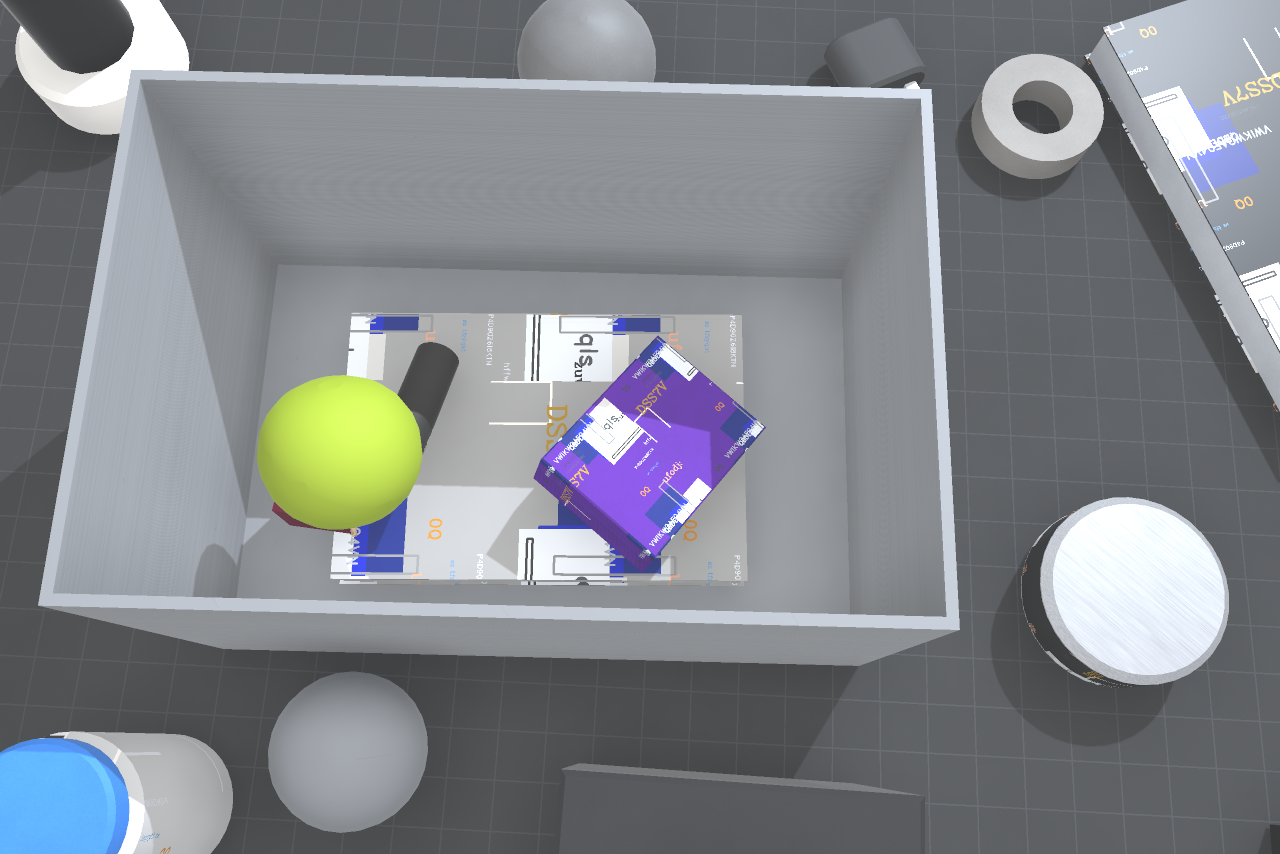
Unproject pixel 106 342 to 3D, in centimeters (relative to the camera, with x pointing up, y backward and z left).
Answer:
(3.0, -39.6, 19.0)

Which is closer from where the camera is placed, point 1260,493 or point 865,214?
point 865,214

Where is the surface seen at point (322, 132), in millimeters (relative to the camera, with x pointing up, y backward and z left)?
(119, -450, 128)

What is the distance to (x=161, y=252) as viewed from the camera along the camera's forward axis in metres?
0.439

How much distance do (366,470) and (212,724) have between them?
17.7 centimetres

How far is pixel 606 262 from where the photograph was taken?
56.4 centimetres

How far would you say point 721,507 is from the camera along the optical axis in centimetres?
52.5

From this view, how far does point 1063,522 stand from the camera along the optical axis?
1.683 feet

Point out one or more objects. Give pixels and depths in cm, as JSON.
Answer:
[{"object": "box", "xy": [648, 453], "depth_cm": 49.6}, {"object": "ball", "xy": [587, 43], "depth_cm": 53.8}]

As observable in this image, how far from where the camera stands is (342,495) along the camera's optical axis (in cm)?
42.8

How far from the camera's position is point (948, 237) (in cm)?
58.6

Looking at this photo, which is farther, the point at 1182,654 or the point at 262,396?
the point at 262,396

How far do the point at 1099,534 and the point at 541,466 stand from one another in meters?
0.255

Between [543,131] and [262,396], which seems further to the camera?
[262,396]

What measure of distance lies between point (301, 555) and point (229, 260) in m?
0.143

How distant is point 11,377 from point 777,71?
43.2cm

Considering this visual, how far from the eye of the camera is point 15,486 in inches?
21.56

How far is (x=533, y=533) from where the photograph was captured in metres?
0.521
